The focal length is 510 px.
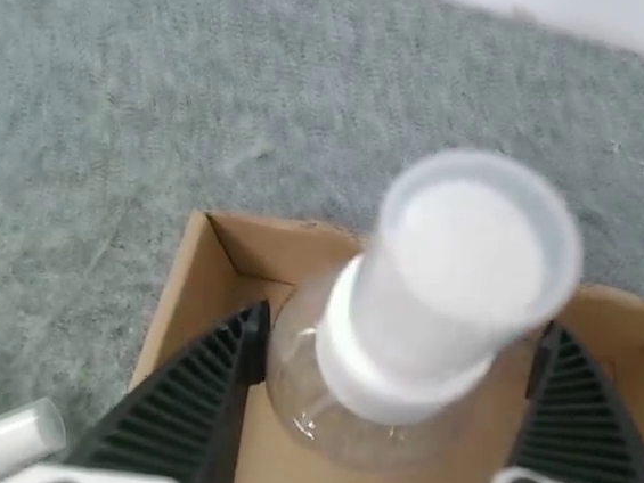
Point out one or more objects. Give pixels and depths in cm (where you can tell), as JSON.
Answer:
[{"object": "cardboard box", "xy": [231, 247], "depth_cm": 25.1}, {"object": "capped bottle", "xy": [316, 407]}]

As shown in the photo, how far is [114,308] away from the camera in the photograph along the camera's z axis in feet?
0.907

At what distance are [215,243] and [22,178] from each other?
0.150 meters

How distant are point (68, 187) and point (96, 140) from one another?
35 millimetres

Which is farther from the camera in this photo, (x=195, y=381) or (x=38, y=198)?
(x=38, y=198)

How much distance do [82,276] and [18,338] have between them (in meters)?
0.043

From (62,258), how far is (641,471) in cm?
28.7

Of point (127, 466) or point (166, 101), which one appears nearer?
point (127, 466)

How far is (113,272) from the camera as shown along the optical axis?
285mm

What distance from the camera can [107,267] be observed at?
28.6cm

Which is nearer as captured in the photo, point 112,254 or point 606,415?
point 606,415

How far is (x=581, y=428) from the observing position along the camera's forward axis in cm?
7.6

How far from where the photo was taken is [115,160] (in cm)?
31.5

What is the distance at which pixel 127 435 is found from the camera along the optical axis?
0.312 feet

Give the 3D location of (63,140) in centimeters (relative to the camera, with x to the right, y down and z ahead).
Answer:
(-16.0, -6.2, 31.7)

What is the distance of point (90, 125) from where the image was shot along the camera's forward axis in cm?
32.3

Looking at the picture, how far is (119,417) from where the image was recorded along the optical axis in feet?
0.324

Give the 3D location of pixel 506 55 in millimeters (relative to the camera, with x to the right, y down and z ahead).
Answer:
(138, -140, 384)
